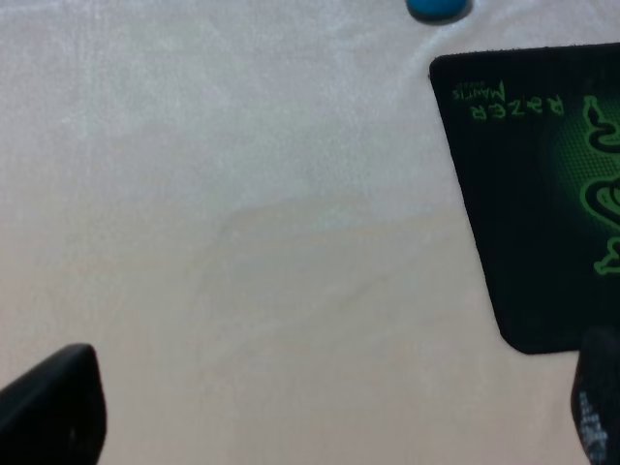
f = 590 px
<question>Next, the distance between the spot at pixel (434, 450) and the spot at pixel (485, 20). Answer in cm. A rough figure will do.</question>
<answer>36 centimeters</answer>
<question>Let me check the distance from the spot at pixel (486, 358) to the spot at pixel (23, 108). Answer in cm. A rough figure will do.</question>
<answer>38 centimeters</answer>
<question>Say the depth of the spot at pixel (587, 144). Answer in cm. A rough figure will do.</question>
<answer>44 centimeters</answer>
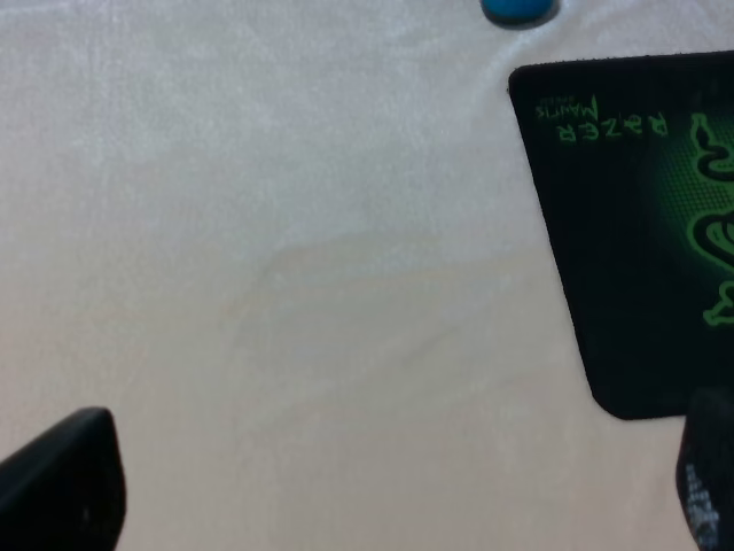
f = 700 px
<question>Next, the distance between the spot at pixel (469, 522) and the spot at pixel (544, 483). Answer in cm. A rough figure will do.</question>
<answer>4 centimeters</answer>
<question>Let me check the distance from the spot at pixel (311, 187) to the spot at pixel (174, 264). Answer in cm. A rough figure will do.</question>
<answer>9 centimeters</answer>
<question>Say the depth of the spot at pixel (174, 264). Answer in cm. A rough figure will do.</question>
<answer>40 centimeters</answer>
